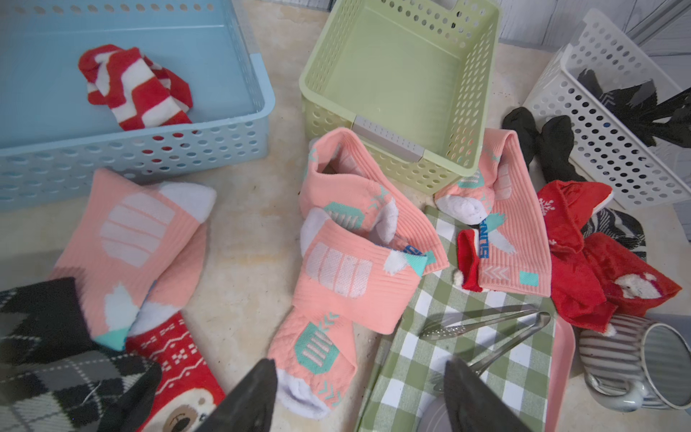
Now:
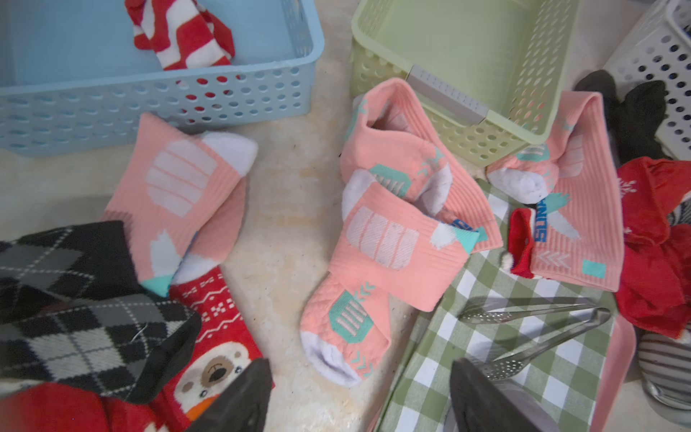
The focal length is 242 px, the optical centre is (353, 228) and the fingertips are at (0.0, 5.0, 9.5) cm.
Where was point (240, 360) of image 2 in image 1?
[204, 406]
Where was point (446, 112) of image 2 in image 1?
[391, 152]
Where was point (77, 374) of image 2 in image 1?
out of view
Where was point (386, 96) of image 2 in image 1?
[336, 142]
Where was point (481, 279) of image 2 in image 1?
[436, 297]
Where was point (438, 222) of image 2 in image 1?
[390, 250]
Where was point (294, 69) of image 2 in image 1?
[249, 123]
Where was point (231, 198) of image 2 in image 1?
[191, 243]
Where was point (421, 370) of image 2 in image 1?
[387, 392]
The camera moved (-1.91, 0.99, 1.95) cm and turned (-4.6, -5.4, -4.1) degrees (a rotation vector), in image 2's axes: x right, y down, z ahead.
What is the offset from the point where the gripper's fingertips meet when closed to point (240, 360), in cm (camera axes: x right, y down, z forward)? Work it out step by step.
Same point in image 1: (204, 406)
Lens distortion: small
Without the rotation = (204, 406) rotated by (4.6, 5.4, 4.1) degrees = (230, 361)
Parallax in x = 230 − 240 = -10 px
Pixels from centre = 230 − 353 = -123 px
Depth = (focal length × move right − pixels from centre × move ahead) ÷ parallax = (242 × (-1.91) − (-123) × 1.95) ÷ (-10) = (-462.22 − (-239.85)) ÷ (-10) = -222.37 ÷ (-10) = 22.2 cm
Right of the camera ≈ -10.4 cm
Down from the camera ≈ 11.3 cm
Offset = (right, down, depth) − fingertips = (-10.4, 11.3, 22.2) − (0.0, 5.0, 9.5) = (-10.4, 6.3, 12.7) cm
Between the fingers? no
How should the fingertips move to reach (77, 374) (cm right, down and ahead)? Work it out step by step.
Same point in image 1: out of view, so can't triangulate
Estimated depth ≈ 17.3 cm
Right of the camera ≈ -19.9 cm
Down from the camera ≈ 9.7 cm
Offset = (right, down, depth) − fingertips = (-19.9, 9.7, 17.3) − (0.0, 5.0, 9.5) = (-19.9, 4.7, 7.8) cm
Between the fingers? no
